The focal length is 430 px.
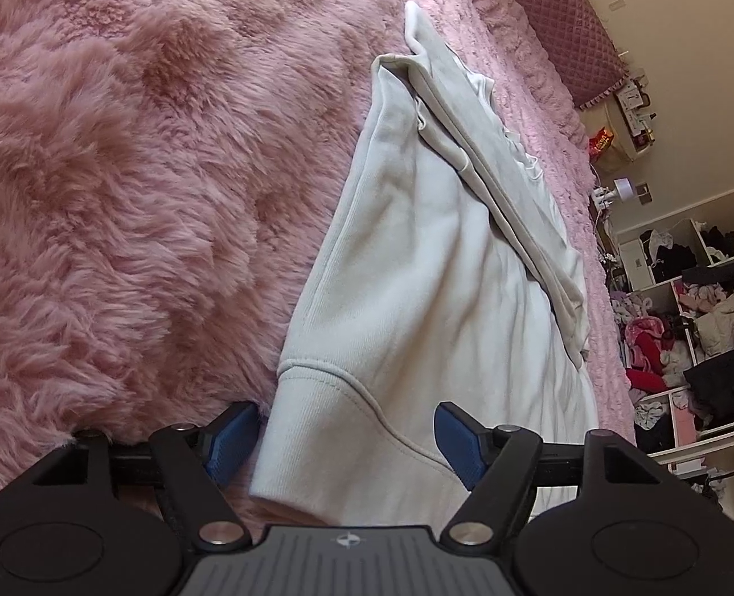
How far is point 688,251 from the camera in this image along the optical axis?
243.9cm

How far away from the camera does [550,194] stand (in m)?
0.675

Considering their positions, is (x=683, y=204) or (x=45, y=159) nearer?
(x=45, y=159)

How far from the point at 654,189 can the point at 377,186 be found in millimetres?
2979

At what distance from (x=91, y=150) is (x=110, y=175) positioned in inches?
0.40

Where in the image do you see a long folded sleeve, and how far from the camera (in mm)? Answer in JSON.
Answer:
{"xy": [509, 201], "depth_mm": 386}

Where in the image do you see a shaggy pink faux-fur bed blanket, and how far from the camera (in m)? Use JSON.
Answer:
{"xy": [77, 184], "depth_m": 0.096}

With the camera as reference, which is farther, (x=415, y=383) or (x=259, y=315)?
(x=415, y=383)

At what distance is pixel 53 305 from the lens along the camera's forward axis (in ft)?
0.280

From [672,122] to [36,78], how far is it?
2.911 metres

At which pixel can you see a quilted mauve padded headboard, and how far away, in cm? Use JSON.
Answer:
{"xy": [549, 3], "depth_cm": 149.9}

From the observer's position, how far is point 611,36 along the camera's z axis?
1.717m

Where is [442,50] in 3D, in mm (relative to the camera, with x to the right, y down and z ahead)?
(90, -285, 429)

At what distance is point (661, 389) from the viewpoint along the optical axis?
6.320ft

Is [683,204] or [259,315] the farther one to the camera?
[683,204]

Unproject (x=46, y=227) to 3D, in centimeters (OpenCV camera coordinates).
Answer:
(-8.2, -1.9, 8.7)

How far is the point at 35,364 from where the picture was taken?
7.8 centimetres

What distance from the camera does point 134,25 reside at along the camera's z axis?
119mm

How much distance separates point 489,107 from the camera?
0.541 metres

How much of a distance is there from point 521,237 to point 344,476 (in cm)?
33.7
